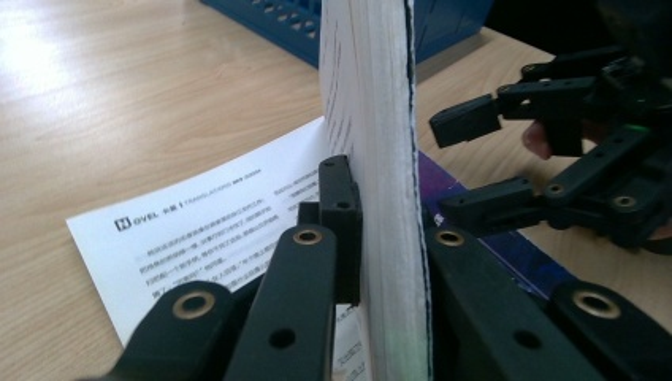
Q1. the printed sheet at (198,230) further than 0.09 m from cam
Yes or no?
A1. yes

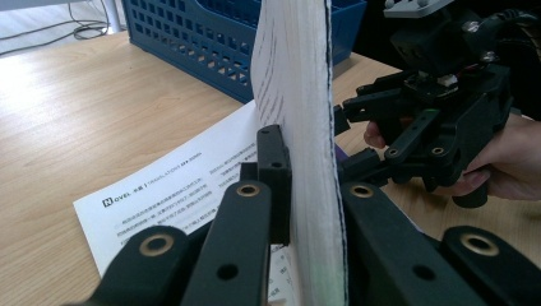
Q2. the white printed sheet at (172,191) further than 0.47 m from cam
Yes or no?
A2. no

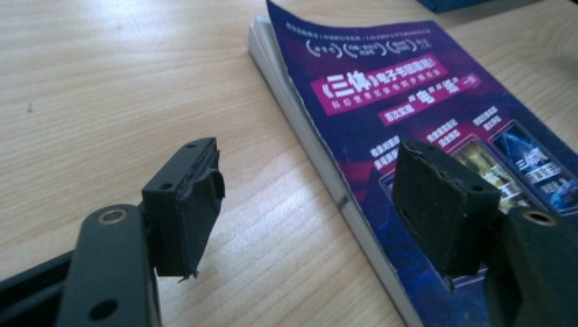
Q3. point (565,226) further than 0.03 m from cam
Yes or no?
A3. yes

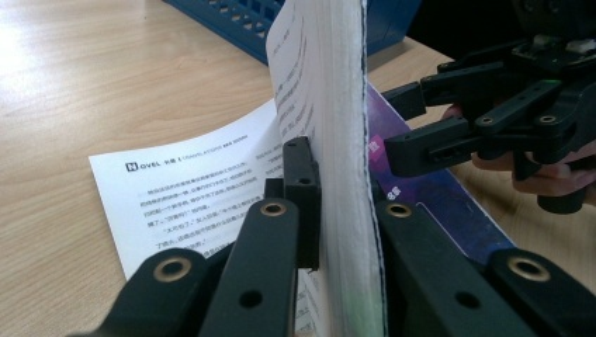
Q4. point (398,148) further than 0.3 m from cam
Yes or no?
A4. no

